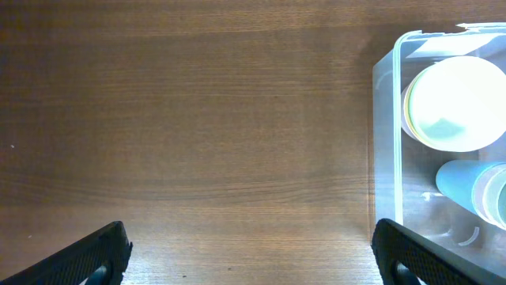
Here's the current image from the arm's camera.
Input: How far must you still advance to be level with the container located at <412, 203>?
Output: Looks like 24.6 cm.
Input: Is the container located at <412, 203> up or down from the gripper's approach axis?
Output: Move down.
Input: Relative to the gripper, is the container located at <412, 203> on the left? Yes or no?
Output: No.
